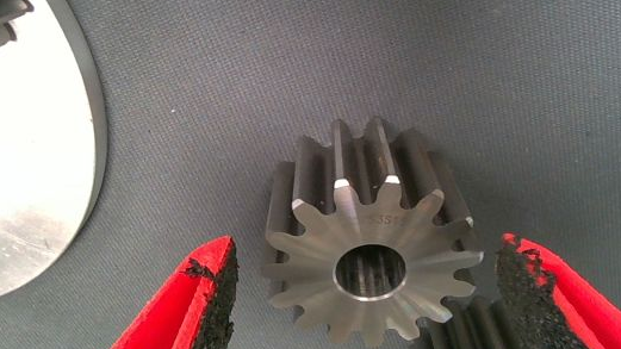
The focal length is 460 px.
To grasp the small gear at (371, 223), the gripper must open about 4.2 centimeters.
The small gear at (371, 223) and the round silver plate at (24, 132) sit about 8.2 centimeters from each other.
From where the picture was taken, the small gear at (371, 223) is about 8.9 centimeters away.
